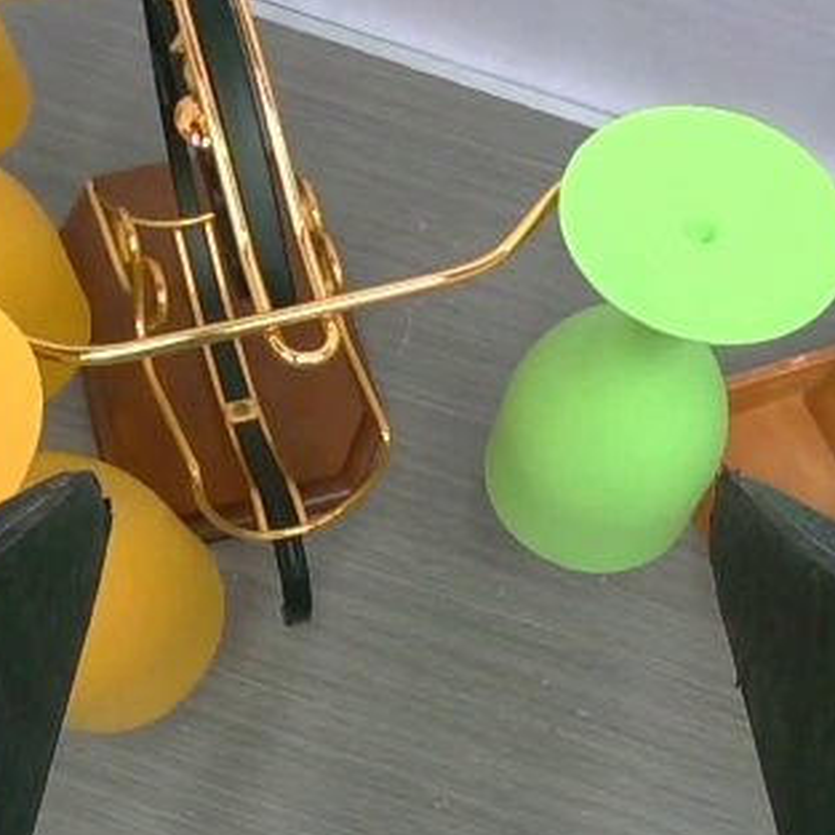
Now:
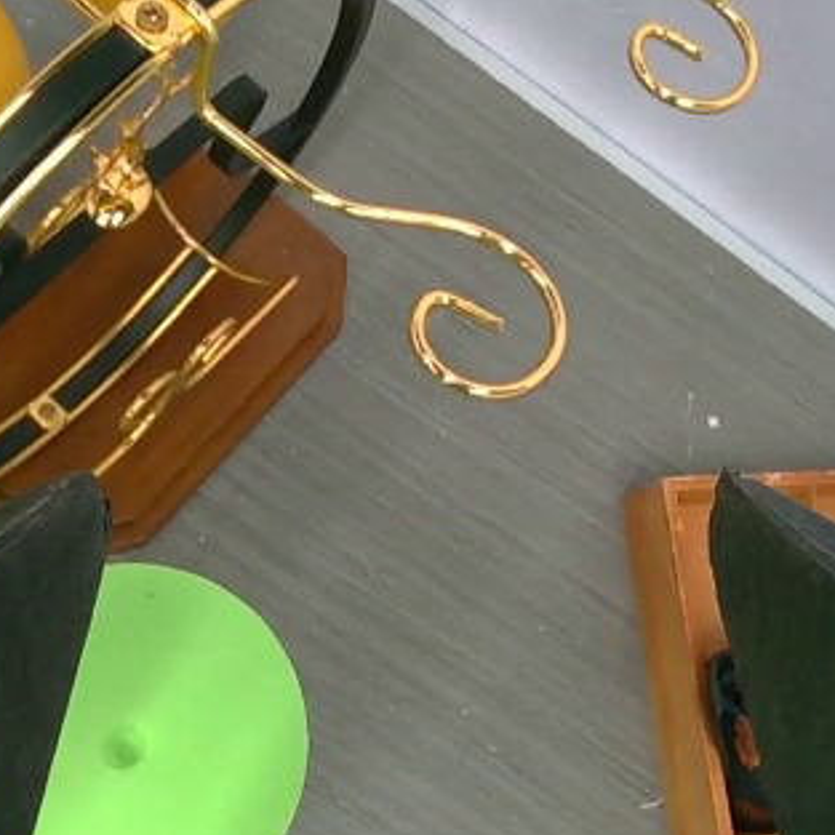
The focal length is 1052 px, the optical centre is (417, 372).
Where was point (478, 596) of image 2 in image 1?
[529, 563]
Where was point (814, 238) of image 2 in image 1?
[781, 125]
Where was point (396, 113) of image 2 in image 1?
[330, 129]
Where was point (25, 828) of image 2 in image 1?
on the gripper
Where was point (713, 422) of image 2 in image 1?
hidden
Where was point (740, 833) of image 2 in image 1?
out of view
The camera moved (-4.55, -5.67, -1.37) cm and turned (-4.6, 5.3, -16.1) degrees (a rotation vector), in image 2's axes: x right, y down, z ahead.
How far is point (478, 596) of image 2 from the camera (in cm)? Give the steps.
Match in image 1: (529, 563)
Lens distortion: small
With the camera's turn undone = (529, 563) rotated by (4.6, -5.3, 16.1) degrees = (387, 487)
Shift in y = 487 - 596 = -109 px
Pixels from centre = 487 - 372 = 115 px
Depth = (focal length * move down - pixels from centre * move ahead) / shift = (1052 * (-5.67) - 115 * (-1.37)) / (-109) = (-5964.84 - (-157.55)) / (-109) = -5807.29 / (-109) = 53.3 cm
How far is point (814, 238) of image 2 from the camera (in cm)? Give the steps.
Match in image 1: (781, 125)
Lens distortion: small
With the camera's turn undone = (781, 125) rotated by (4.6, -5.3, 16.1) degrees = (746, 141)
Shift in y = 141 - 238 = -97 px
Pixels from centre = 141 - 372 = -231 px
Depth = (focal length * move down - pixels from centre * move ahead) / shift = (1052 * (-5.67) - (-231) * (-1.37)) / (-97) = (-5964.84 - 316.47) / (-97) = -6281.31 / (-97) = 64.8 cm
